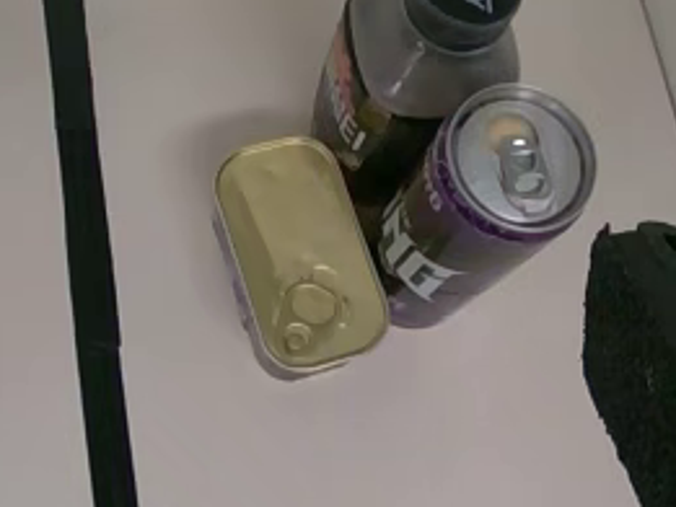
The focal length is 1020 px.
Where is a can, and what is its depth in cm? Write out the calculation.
Position in the image: (501, 184)
Edge pixels: (422, 158), (525, 260)
Size in the image = sqrt((525 - 422)**2 + (260 - 158)**2) = 145 px
Actual size ~ 5.1 cm
Distance = focal length * actual size / size in the image = 1020 * 5.1 / 145 = 35.9 cm
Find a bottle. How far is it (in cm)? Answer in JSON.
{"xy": [426, 37], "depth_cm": 36.6}
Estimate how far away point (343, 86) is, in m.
0.410
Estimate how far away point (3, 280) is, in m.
0.457
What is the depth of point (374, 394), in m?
0.467
